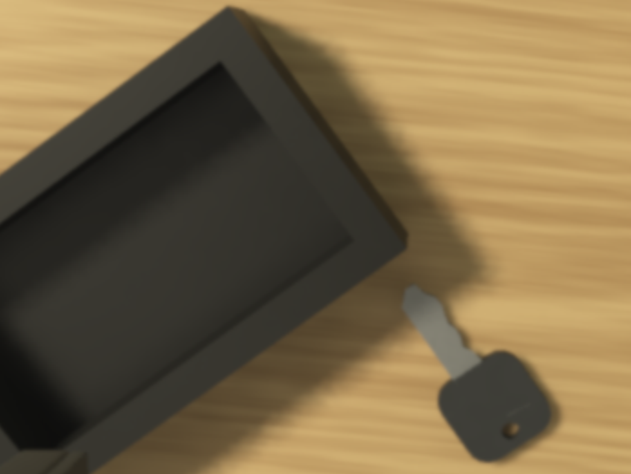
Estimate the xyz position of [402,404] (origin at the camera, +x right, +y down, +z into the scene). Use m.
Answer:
(0.020, 0.039, 0.267)

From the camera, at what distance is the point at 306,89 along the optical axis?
25.7 cm

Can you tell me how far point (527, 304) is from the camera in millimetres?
260

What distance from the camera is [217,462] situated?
27.3cm

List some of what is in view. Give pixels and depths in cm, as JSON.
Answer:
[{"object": "key", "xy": [478, 386], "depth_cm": 26.1}, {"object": "tray", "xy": [132, 255], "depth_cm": 26.4}]

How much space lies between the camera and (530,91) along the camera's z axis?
25.3 centimetres

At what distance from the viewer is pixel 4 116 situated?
0.265 metres

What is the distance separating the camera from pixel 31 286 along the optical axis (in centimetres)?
26.7

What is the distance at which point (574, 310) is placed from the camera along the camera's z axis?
0.852 ft

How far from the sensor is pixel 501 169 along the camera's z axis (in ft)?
0.840
